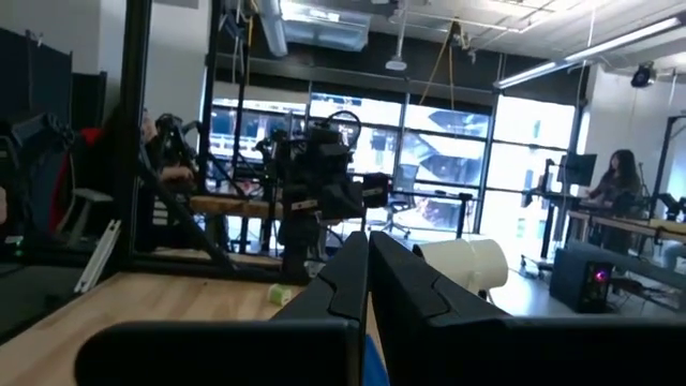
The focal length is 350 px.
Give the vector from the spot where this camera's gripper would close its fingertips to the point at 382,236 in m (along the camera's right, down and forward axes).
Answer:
(0.001, -0.005, -0.008)

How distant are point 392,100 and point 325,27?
117.5 cm

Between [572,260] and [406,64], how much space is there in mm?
2737

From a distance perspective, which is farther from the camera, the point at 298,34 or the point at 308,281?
the point at 298,34

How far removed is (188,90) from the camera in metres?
3.523

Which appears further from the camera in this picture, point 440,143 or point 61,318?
point 440,143

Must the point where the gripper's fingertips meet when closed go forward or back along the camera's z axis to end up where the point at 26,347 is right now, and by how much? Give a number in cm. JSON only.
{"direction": "forward", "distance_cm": 33.0}

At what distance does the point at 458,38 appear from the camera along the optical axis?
4.250 m

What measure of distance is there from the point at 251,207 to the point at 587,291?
285.1 centimetres

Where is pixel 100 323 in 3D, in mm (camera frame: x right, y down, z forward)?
(-357, 198, 513)

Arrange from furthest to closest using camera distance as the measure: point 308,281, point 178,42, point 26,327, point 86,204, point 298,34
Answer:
point 298,34 → point 178,42 → point 86,204 → point 308,281 → point 26,327

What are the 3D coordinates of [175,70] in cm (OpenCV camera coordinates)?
(-167.5, -120.8, 351.0)

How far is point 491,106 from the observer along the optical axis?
4339mm

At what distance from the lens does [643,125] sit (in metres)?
3.743

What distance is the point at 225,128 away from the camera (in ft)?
12.190

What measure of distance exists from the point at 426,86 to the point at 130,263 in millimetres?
4170

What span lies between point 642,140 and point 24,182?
495.1cm

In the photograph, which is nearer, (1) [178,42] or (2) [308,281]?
(2) [308,281]

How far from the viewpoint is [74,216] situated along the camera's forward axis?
6.563ft

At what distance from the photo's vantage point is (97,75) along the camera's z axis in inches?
129.38

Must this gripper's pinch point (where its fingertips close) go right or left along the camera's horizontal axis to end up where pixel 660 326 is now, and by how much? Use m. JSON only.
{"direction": "right", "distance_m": 0.023}

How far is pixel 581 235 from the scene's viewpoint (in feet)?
11.072

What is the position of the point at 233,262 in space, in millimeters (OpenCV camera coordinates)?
(-235, 157, 760)

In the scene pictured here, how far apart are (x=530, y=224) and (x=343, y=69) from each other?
2.877 metres

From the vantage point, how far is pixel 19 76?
2555 millimetres

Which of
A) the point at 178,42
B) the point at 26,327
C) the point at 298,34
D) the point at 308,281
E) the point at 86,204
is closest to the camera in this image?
the point at 26,327

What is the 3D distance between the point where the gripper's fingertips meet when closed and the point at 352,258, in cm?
2.7
